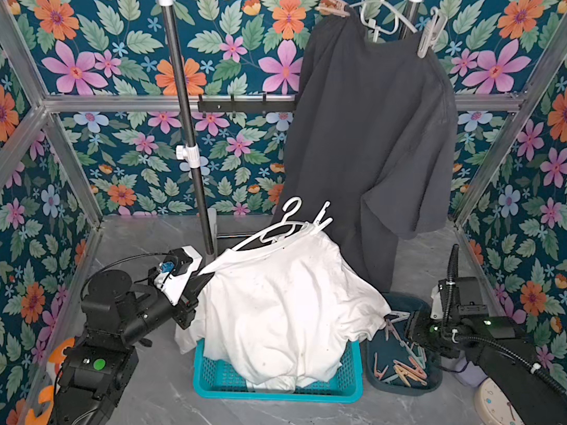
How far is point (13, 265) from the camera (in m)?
0.881
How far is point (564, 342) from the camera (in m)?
0.867
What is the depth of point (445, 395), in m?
0.874
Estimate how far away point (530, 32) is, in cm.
83.9
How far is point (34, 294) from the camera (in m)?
0.952
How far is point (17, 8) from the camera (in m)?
0.797
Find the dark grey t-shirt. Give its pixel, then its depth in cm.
(370, 148), 71.0 cm
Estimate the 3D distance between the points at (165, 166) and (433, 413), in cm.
93.9
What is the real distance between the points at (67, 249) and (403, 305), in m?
0.962
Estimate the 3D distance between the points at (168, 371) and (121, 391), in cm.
39.1
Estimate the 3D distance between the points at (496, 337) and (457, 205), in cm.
78.6
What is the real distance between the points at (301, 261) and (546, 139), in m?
0.669
